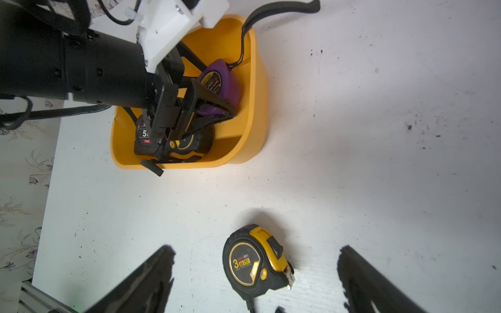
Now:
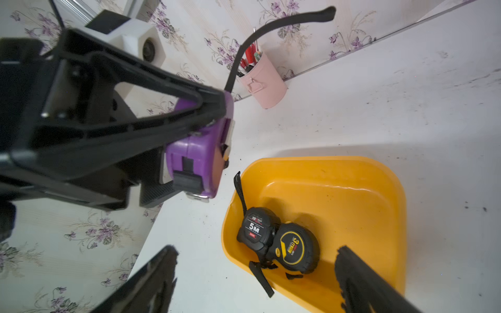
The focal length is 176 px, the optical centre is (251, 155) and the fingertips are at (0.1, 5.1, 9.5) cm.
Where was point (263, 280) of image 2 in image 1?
[154, 167]
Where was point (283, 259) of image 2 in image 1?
[177, 147]
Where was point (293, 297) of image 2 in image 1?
[184, 165]
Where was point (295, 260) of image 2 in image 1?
[187, 143]
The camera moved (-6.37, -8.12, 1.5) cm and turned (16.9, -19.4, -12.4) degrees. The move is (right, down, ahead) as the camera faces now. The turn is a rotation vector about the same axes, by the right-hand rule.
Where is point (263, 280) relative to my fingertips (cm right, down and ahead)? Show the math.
Match in image 1: (154, 167)
Lens distortion: small, but non-square pixels can throw off triangulation
Estimated depth ≈ 20.9 cm
Right of the camera ≈ 1.4 cm
Down from the camera ≈ 13.9 cm
From the fingertips = (right, down, depth) − fingertips = (1.4, 13.9, 20.9) − (0.1, 5.1, 9.5) = (1.3, 8.8, 11.4) cm
Between the fingers? no
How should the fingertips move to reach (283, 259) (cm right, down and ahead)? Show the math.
Match in image 1: (177, 147)
Lens distortion: small, but non-square pixels can throw off triangulation
Estimated depth ≈ 24.1 cm
Right of the camera ≈ 4.3 cm
Down from the camera ≈ 13.3 cm
From the fingertips = (right, down, depth) − fingertips = (4.3, 13.3, 24.1) − (0.1, 5.1, 9.5) = (4.2, 8.2, 14.6) cm
Between the fingers? no
